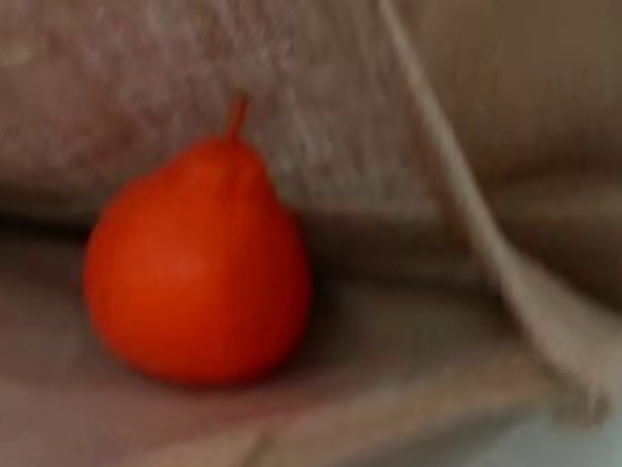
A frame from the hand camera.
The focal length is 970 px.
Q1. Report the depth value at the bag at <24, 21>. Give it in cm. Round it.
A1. About 29 centimeters.

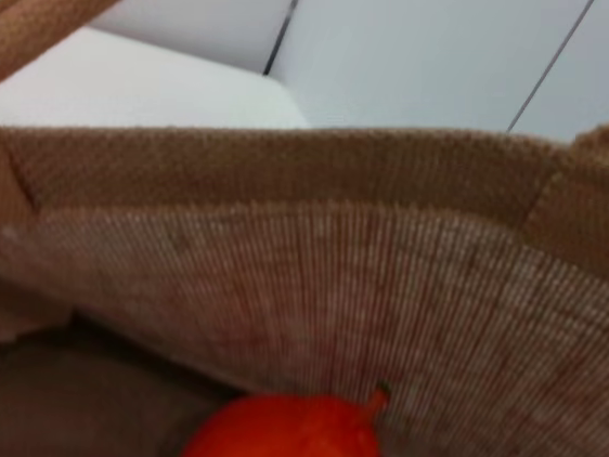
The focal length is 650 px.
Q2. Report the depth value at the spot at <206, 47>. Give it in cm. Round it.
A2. About 78 centimeters.

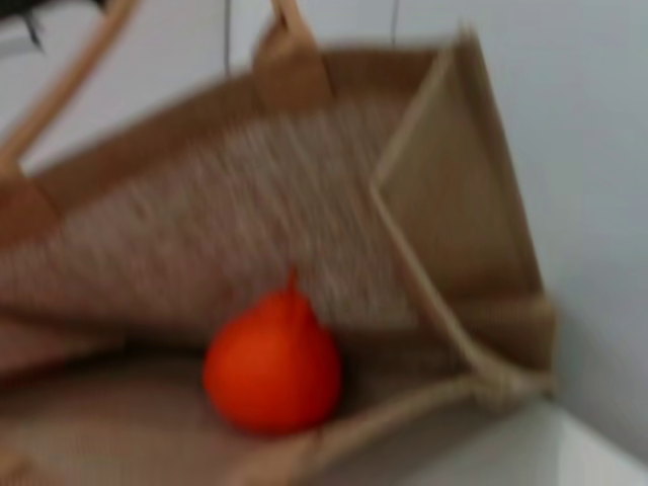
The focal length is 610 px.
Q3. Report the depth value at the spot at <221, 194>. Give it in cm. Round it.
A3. About 31 centimeters.

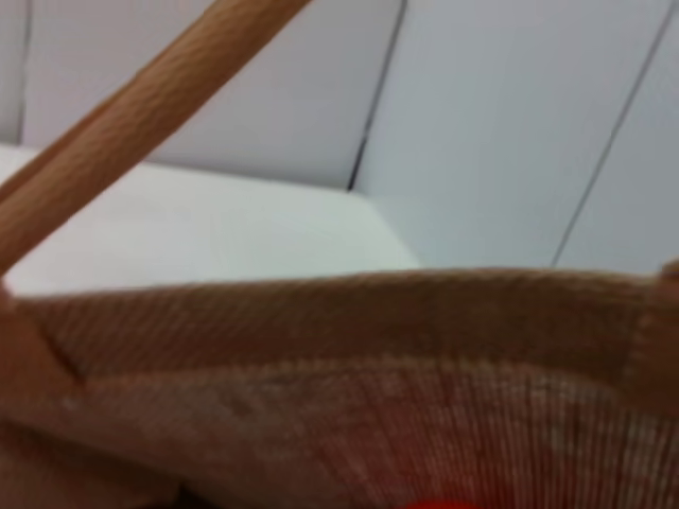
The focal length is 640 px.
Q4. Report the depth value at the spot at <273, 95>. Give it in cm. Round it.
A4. About 78 centimeters.

